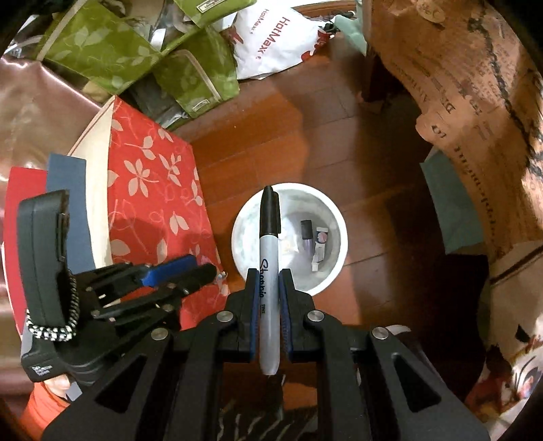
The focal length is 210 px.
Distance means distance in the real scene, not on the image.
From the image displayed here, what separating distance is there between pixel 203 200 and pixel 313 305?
545 mm

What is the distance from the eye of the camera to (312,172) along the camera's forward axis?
0.503 metres

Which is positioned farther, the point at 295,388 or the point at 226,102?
the point at 226,102

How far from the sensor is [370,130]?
46.6 centimetres

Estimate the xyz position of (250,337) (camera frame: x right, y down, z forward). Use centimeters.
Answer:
(-0.5, 4.1, 7.0)

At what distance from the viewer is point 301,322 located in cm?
7.7

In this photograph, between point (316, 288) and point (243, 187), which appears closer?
point (316, 288)

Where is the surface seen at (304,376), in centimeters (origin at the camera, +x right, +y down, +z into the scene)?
(10.5, 40.6, 44.8)

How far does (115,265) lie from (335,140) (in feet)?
1.749

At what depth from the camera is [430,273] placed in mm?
388

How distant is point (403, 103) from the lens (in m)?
0.437

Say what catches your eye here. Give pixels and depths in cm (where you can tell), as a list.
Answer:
- brown newsprint-patterned cloth [475, 112]
- glossy reddish-brown wooden plank floor [258, 136]: 55.6 cm

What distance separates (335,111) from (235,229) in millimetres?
432

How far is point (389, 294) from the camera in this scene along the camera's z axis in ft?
1.369

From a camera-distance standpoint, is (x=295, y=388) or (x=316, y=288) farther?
(x=295, y=388)

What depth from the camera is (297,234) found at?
0.494 meters

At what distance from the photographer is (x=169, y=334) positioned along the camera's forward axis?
64mm

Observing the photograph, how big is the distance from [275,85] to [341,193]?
1.341ft
